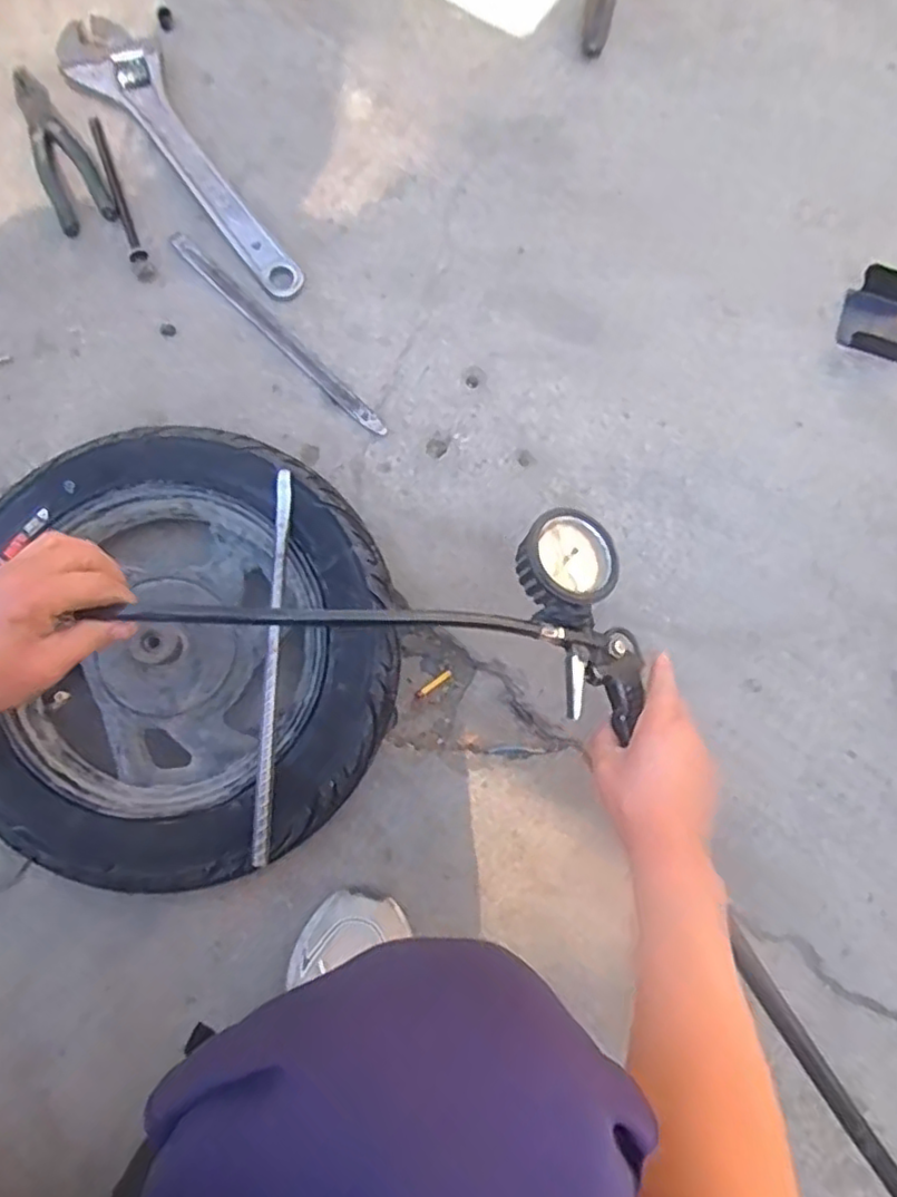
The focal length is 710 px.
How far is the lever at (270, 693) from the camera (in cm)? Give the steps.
Edges: (283, 468), (257, 870)
True size ≈ 31.5 cm
Apparent size = √((283 − 257)² + (870 − 468)²) = 403 px
Distance from the camera = focal length × true size ÷ apparent size = 710 × 31.5 ÷ 403 = 55.5 cm
